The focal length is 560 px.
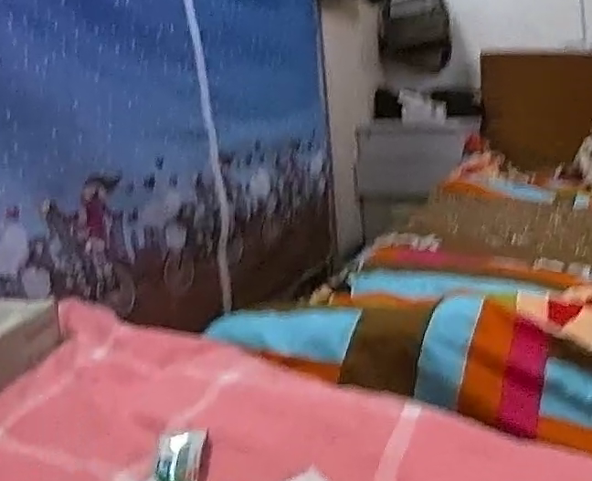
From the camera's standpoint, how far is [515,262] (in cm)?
92.4

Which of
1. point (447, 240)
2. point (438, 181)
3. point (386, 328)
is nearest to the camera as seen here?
point (386, 328)

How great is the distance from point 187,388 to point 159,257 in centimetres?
84.3

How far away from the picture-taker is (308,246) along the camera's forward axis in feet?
5.707

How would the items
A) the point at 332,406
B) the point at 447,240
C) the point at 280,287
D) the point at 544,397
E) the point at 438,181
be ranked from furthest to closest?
1. the point at 438,181
2. the point at 280,287
3. the point at 447,240
4. the point at 544,397
5. the point at 332,406

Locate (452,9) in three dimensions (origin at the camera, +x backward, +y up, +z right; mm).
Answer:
(-2341, 1073, 687)

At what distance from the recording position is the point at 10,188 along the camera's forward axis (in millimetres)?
819

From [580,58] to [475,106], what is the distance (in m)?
0.510

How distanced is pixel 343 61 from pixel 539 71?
826 mm

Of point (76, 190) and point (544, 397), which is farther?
point (76, 190)

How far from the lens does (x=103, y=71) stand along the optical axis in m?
0.974

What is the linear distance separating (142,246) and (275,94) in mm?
660

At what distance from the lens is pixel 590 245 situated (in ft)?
3.518

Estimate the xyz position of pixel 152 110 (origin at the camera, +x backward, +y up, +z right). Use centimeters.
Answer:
(-108.6, 26.6, -28.5)

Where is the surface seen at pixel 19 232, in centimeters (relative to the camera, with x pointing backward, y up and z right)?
(-83.6, 2.8, -44.5)

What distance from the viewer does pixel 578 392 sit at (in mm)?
454

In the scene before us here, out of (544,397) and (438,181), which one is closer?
(544,397)

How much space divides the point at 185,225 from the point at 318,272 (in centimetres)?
73.8

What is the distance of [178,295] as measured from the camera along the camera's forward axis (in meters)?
1.172

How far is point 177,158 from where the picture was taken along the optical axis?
3.793 ft

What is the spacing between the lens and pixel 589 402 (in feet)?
1.464

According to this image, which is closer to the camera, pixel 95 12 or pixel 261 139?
pixel 95 12

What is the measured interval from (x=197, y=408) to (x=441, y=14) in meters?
2.405
